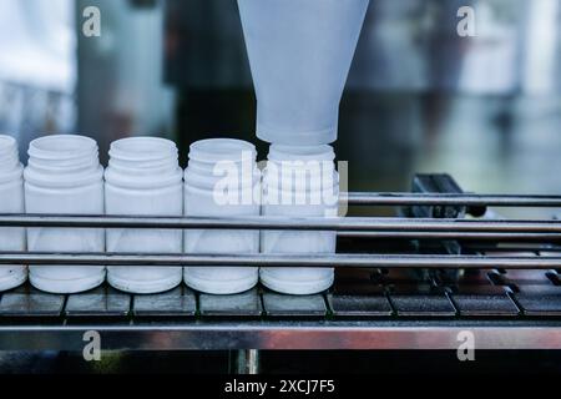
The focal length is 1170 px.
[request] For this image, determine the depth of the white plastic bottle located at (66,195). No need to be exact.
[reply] Approx. 0.71 m.
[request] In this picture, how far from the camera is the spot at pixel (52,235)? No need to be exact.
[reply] Approx. 0.71 m.
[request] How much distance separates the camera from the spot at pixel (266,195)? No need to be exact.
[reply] Approx. 0.73 m.
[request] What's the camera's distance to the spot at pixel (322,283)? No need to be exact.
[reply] Approx. 0.74 m.
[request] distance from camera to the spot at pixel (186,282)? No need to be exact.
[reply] Approx. 0.74 m.
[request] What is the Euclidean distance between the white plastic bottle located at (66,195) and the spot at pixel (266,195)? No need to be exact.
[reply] Approx. 0.12 m.
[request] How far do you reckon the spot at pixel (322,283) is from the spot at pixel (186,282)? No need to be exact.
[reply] Approx. 0.09 m.
